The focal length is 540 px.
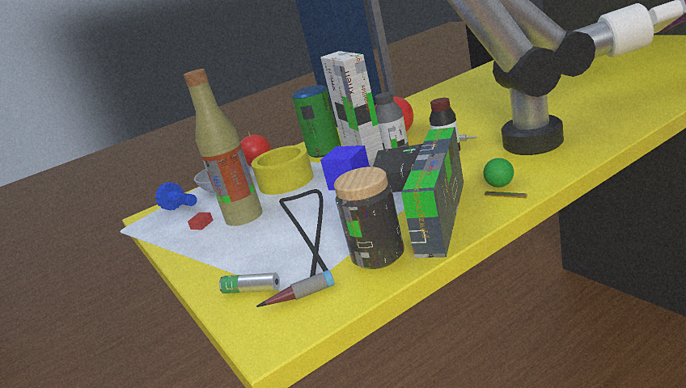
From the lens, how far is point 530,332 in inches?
60.71

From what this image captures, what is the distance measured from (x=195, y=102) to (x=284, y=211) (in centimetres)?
20.6

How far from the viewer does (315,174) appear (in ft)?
3.06

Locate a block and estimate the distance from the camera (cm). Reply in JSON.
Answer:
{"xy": [343, 162], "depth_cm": 81.7}

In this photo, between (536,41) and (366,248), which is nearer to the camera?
(366,248)

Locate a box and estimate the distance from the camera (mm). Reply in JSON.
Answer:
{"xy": [353, 101], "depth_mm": 844}

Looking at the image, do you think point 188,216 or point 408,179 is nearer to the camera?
point 408,179

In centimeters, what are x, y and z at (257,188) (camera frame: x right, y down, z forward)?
(-14.8, -0.9, 93.4)

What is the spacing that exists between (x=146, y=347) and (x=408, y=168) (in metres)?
1.50

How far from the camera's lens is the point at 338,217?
76.0cm

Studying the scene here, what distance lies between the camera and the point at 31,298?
246.7 centimetres

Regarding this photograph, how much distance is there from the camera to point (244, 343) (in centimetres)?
55.2

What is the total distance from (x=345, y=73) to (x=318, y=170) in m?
0.19

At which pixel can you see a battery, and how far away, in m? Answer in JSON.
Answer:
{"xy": [249, 283], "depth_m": 0.624}

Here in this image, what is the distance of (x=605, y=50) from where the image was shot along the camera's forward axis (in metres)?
0.84

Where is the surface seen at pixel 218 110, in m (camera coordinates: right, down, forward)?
(-0.177, -0.119, 0.766)

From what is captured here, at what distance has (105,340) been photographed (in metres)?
2.01

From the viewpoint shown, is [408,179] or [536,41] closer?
[408,179]

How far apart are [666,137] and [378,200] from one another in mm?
504

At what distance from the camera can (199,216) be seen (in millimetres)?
842
